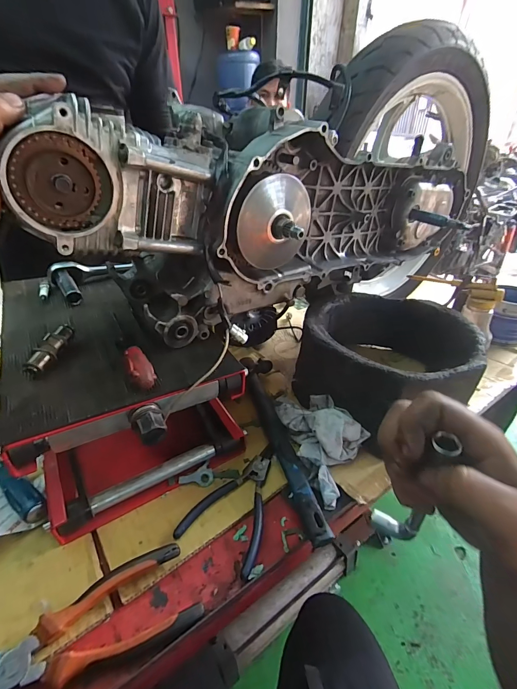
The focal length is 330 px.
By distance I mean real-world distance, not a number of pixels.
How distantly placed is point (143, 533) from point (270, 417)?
0.21m

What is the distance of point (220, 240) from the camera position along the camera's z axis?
0.35m

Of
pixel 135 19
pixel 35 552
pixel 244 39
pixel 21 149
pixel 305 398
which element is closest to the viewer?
pixel 21 149

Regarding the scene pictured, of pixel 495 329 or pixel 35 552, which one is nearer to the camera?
pixel 35 552

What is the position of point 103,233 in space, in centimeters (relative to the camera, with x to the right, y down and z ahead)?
(-14.6, -10.5, 31.4)

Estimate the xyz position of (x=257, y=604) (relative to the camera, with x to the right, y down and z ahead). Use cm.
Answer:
(-0.2, 62.1, 79.4)

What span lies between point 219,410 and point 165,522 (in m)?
0.15

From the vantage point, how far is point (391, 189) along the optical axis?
520 mm

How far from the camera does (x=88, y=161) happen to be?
0.949 ft

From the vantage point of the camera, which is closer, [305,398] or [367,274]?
[305,398]

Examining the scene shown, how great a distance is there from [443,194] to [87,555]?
28.04 inches

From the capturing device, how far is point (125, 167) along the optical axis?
29.2cm

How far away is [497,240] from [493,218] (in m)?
0.19

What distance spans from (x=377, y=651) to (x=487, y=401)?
1.644 feet

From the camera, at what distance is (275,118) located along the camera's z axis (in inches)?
13.80

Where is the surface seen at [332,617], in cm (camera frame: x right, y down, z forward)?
(13.9, 51.5, 62.7)

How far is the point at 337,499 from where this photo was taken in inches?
15.79

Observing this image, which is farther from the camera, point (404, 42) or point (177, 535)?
point (404, 42)

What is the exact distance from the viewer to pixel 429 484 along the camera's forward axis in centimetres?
21.4

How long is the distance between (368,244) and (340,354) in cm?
23.7

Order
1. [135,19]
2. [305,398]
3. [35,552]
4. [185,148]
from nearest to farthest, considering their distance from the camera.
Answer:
[185,148], [35,552], [305,398], [135,19]

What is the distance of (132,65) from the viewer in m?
0.66

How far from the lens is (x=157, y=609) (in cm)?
32.0
